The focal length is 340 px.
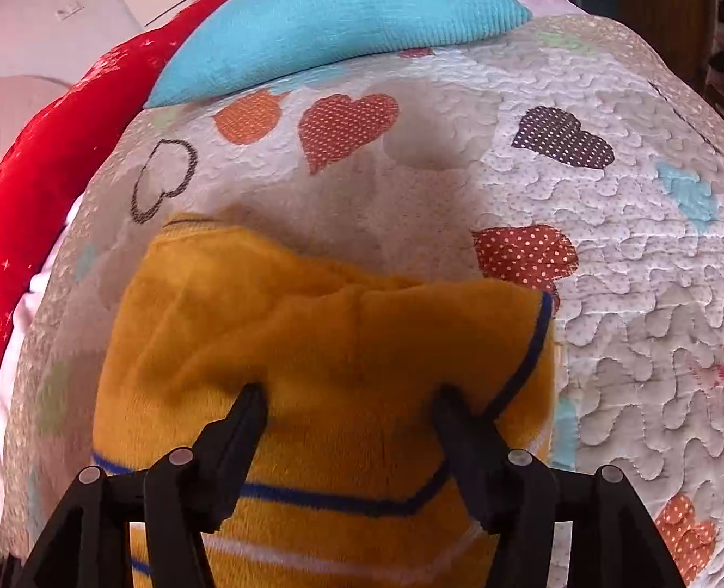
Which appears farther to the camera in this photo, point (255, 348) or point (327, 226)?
point (327, 226)

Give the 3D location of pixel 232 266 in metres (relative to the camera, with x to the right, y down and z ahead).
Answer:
(-0.059, -0.013, 0.146)

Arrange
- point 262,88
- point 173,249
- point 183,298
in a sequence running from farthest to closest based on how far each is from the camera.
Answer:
point 262,88 → point 173,249 → point 183,298

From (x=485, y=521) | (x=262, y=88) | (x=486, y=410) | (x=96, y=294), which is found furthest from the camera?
(x=262, y=88)

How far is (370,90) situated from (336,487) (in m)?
0.295

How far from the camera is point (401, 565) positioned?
0.081m

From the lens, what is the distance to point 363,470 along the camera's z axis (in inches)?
3.83

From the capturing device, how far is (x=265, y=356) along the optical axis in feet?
0.381

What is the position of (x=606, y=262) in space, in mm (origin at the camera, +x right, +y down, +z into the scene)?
(128, -18, 141)

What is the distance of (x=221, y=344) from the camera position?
4.78 inches

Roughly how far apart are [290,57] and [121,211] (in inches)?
10.14

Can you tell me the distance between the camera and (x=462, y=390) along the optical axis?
0.105 m

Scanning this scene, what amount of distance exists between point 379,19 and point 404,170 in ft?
0.624

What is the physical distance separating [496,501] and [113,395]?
151 millimetres

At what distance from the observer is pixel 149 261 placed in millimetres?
158

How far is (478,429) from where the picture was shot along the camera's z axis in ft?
0.281

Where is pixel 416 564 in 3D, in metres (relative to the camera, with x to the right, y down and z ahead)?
(0.019, 0.086, 0.081)

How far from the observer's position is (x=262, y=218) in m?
0.227

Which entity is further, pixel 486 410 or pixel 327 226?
pixel 327 226

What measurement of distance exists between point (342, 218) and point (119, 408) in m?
0.163

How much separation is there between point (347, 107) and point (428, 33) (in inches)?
5.07

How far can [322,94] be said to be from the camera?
0.918ft
